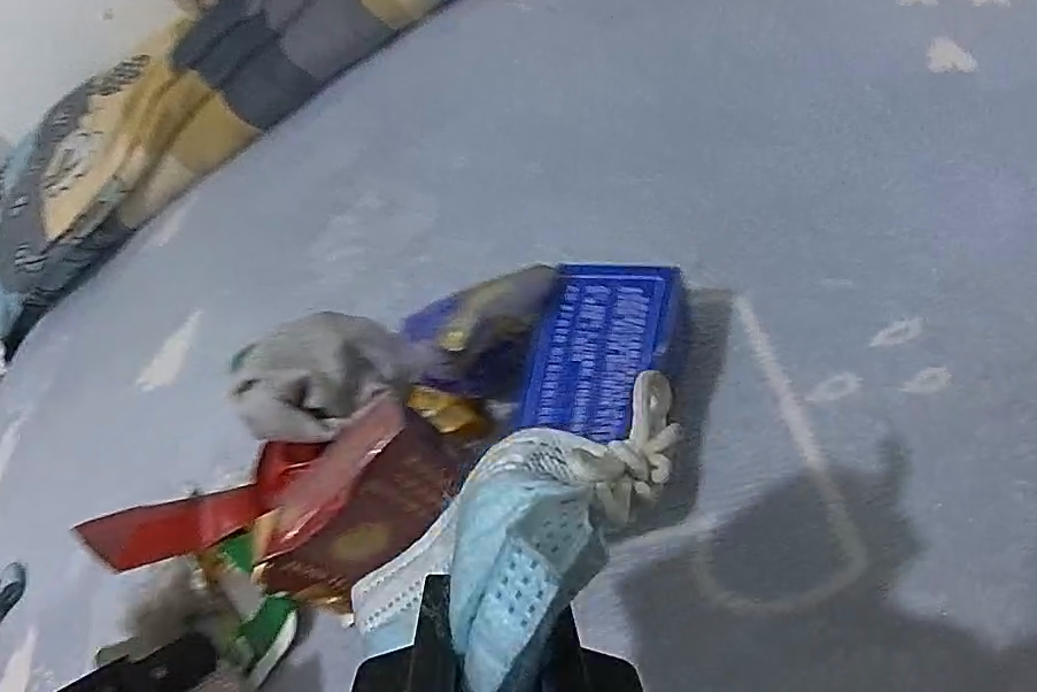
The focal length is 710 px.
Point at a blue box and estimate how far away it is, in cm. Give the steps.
Location: (613, 324)
Endpoints: (535, 333), (677, 369)
Apparent span = √((677 - 535)² + (369 - 333)²) = 146 px
True span ≈ 4.9 cm
Depth = focal length × true span / apparent span = 710 × 4.9 / 146 = 23.8 cm
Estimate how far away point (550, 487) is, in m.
0.095
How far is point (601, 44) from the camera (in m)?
0.438
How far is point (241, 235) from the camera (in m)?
0.592
